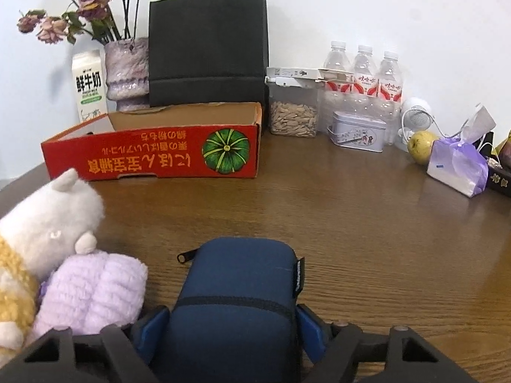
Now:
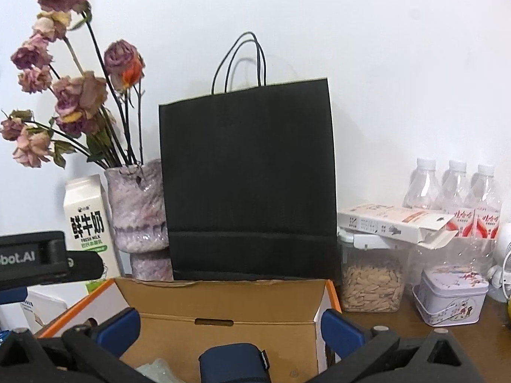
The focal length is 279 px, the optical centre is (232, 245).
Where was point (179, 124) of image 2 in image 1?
[163, 13]
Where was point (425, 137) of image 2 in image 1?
[341, 30]
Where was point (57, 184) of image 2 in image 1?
[52, 71]
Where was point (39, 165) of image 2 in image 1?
[56, 41]
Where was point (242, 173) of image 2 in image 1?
[204, 40]
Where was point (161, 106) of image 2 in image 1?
[151, 2]
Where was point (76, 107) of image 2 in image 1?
[95, 0]
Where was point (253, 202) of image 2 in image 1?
[209, 57]
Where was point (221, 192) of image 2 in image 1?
[189, 52]
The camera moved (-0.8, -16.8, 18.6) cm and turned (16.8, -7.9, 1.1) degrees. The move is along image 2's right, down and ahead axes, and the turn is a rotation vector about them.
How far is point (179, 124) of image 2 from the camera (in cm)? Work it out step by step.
In image 1: (163, 13)
Lens distortion: too large to triangulate
Estimated depth: about 36.9 cm
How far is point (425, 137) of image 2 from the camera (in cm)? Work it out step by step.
In image 1: (341, 30)
Lens distortion: too large to triangulate
Estimated depth: about 34.3 cm
